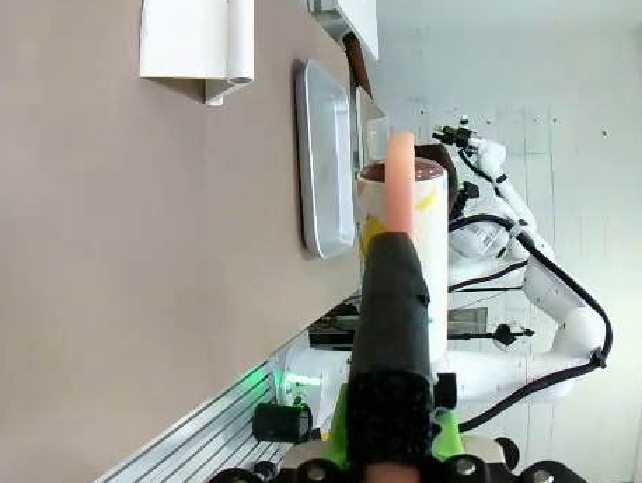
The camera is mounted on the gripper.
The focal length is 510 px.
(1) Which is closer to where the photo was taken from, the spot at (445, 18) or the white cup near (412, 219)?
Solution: The white cup near (412, 219) is closer to the camera.
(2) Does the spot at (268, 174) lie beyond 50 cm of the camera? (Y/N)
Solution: Y
